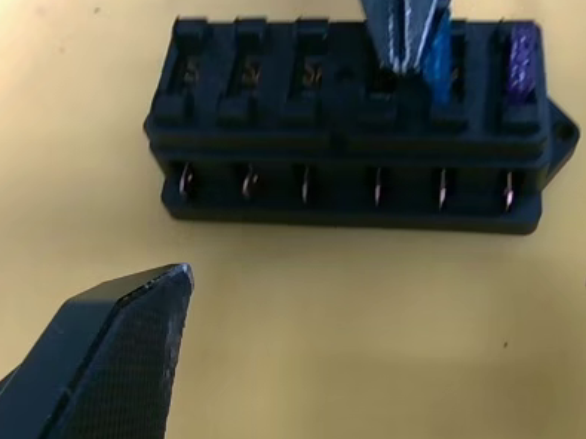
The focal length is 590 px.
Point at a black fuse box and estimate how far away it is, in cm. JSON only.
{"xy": [279, 123], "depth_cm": 12.8}
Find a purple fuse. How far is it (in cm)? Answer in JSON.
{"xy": [522, 42], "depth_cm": 12.7}
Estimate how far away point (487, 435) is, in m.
0.12
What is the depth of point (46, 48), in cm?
17.9
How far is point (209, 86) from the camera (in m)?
0.13
